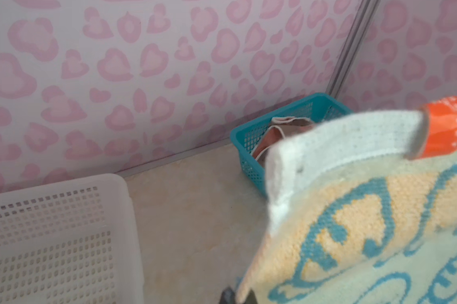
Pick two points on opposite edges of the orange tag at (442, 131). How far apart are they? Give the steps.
Physical span ≈ 2.0 cm
Edges: (439, 155), (448, 97)
Span in the image = √((448 − 439)² + (155 − 97)²) = 59 px
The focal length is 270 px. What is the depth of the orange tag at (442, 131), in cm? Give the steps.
Distance from the camera = focal length × physical span / span in the image = 270 × 2.0 / 59 = 9.2 cm
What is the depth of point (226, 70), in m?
0.63
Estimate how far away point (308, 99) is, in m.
0.74
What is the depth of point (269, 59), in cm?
67.3
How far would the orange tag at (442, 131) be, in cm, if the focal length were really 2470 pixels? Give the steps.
Distance from the camera = focal length × physical span / span in the image = 2470 × 2.0 / 59 = 83.7 cm
